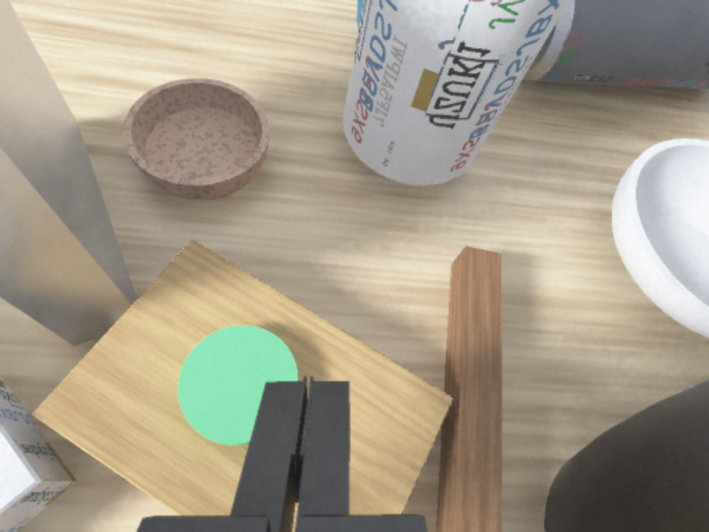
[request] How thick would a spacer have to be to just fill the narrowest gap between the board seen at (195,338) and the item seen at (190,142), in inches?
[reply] 1.0
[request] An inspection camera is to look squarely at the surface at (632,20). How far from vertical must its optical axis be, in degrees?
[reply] 45
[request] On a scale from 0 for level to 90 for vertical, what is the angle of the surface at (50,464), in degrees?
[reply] 90
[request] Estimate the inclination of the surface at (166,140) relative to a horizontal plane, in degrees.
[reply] 0
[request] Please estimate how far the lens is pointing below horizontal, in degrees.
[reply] 62
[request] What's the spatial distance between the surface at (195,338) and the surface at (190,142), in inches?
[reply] 3.7
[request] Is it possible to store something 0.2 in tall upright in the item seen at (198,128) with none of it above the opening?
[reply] Yes.
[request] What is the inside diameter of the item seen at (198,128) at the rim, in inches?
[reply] 2.0
